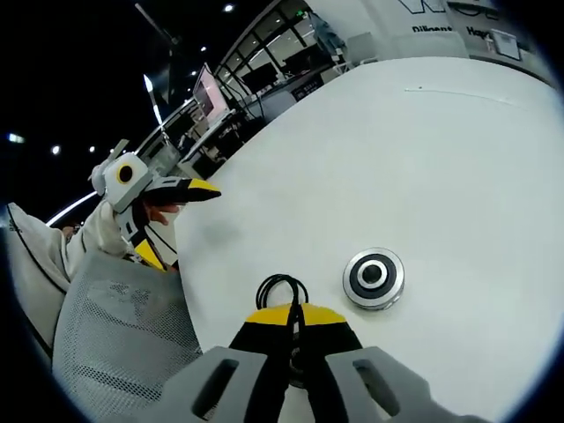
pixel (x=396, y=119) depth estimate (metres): 0.231
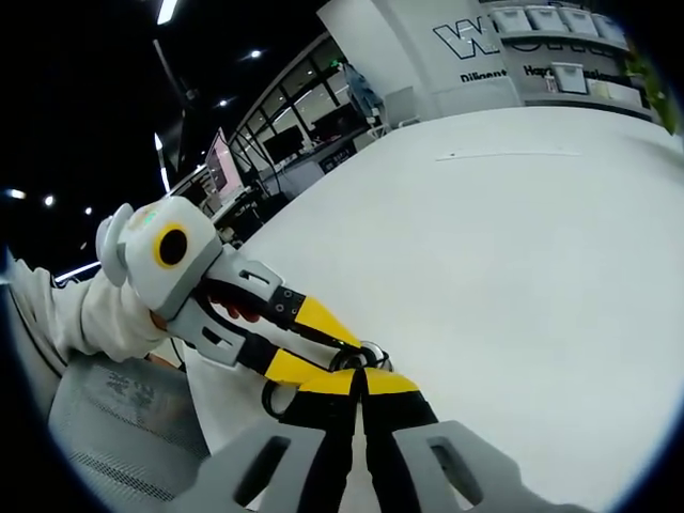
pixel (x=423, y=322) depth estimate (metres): 0.158
